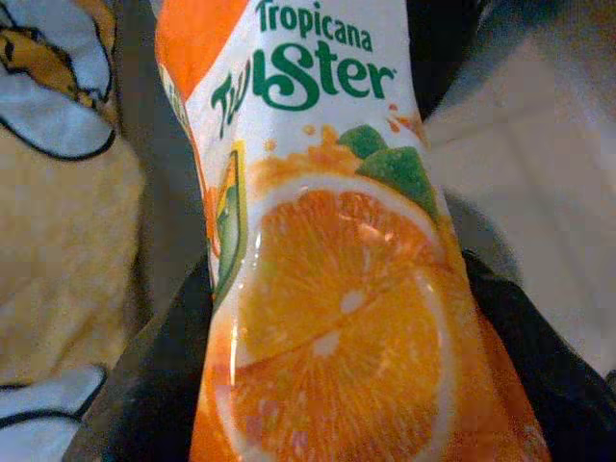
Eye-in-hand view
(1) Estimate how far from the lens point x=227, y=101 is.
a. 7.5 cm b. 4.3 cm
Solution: a. 7.5 cm
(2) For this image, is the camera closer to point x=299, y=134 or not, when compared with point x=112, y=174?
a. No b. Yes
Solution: b. Yes
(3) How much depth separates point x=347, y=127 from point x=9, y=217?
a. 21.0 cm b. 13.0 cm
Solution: a. 21.0 cm
